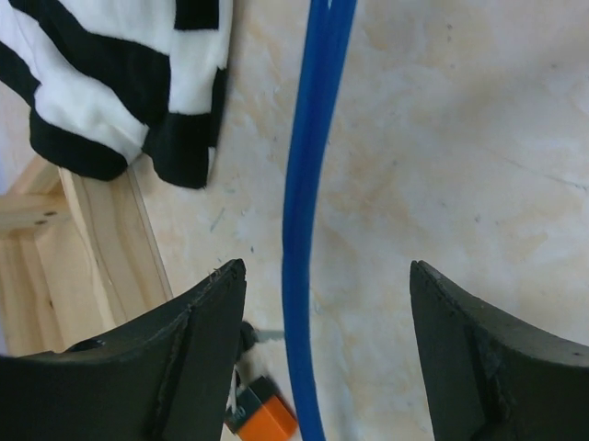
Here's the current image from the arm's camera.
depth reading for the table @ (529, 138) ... 165 mm
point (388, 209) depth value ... 210 mm
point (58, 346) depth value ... 466 mm
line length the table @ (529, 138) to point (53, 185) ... 390 mm
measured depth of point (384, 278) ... 216 mm
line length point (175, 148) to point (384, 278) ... 167 mm
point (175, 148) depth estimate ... 280 mm
